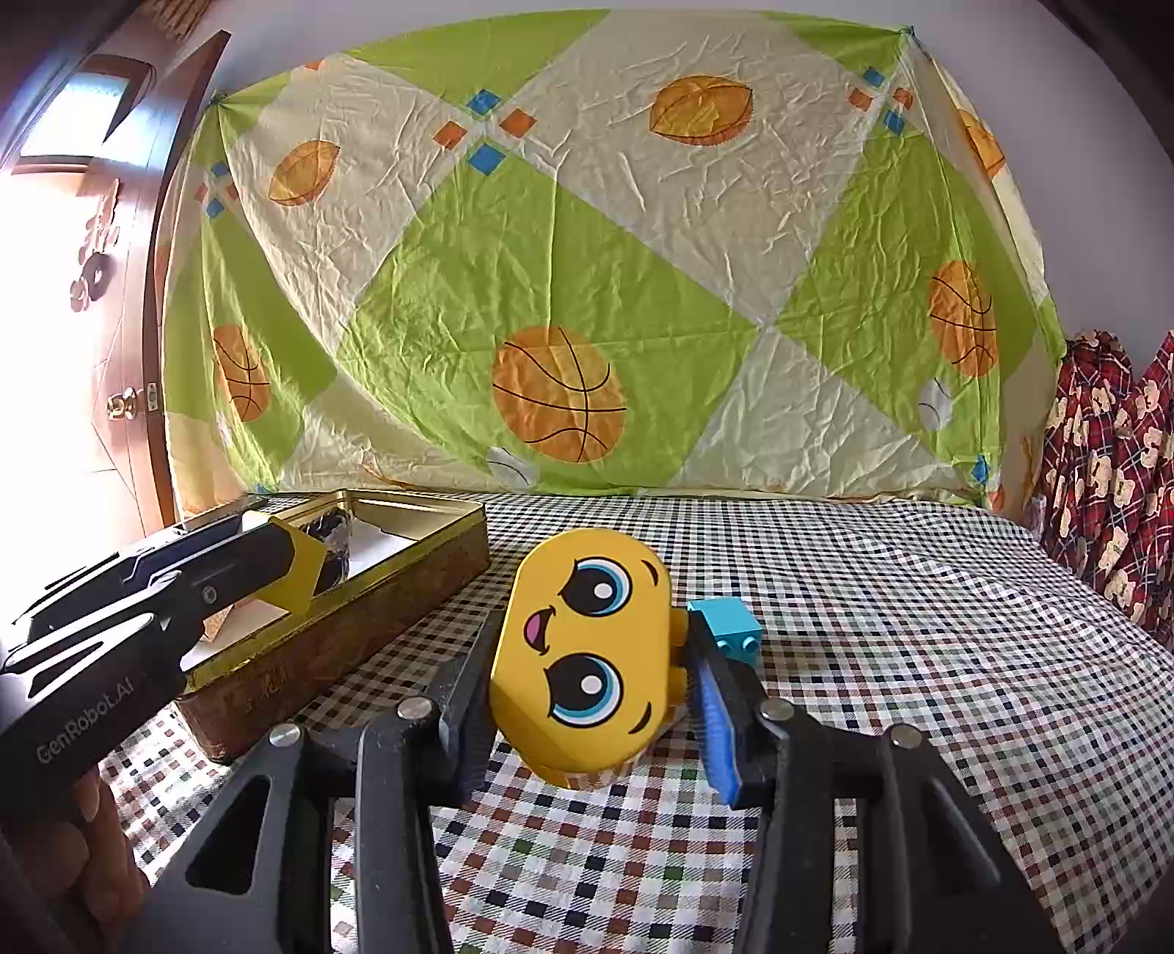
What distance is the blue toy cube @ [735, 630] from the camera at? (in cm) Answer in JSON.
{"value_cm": 21.8}
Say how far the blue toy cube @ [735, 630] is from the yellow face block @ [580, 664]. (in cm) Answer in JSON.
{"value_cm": 15.1}
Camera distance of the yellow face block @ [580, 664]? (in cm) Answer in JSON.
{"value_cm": 9.2}
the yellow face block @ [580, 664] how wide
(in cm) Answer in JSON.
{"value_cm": 3.8}
